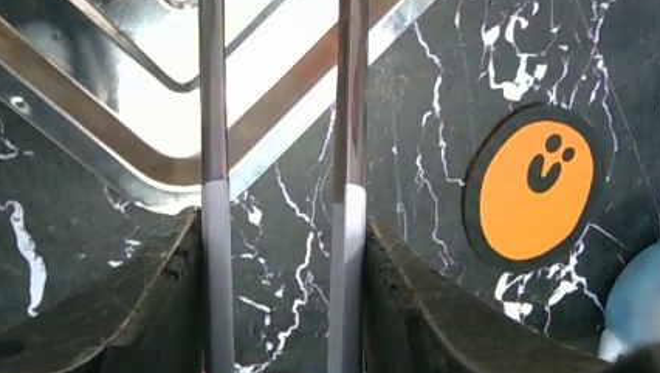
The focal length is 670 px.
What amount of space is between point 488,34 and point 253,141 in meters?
0.116

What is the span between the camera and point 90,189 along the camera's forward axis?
26.1 centimetres

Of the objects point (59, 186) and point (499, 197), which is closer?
point (59, 186)

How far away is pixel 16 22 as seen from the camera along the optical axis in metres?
0.226

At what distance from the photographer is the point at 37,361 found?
0.067 metres

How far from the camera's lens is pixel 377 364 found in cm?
11.2

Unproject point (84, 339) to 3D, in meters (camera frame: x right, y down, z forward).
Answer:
(-0.029, 0.018, 0.078)

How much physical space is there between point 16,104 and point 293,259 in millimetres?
137

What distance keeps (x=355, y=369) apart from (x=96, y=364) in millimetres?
66

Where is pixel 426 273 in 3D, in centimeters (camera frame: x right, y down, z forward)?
(1.5, 1.4, 10.8)

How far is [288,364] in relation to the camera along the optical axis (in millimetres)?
331

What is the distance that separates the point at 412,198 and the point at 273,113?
3.37 inches

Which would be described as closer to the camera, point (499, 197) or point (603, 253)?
point (499, 197)

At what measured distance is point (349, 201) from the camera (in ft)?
0.418

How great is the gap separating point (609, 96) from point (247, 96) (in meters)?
0.185

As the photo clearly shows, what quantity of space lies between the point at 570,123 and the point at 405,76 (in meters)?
0.095

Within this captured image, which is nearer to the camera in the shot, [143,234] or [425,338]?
[425,338]

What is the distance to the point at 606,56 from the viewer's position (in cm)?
32.5

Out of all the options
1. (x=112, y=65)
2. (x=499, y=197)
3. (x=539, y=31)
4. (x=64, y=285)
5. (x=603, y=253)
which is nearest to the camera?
(x=112, y=65)

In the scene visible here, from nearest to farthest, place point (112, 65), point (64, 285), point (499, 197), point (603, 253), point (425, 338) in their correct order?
point (425, 338)
point (112, 65)
point (64, 285)
point (499, 197)
point (603, 253)

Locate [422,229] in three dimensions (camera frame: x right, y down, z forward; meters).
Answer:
(0.044, 0.020, 0.327)

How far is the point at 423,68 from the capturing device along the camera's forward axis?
0.960 feet

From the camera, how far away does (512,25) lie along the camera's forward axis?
30.0 centimetres
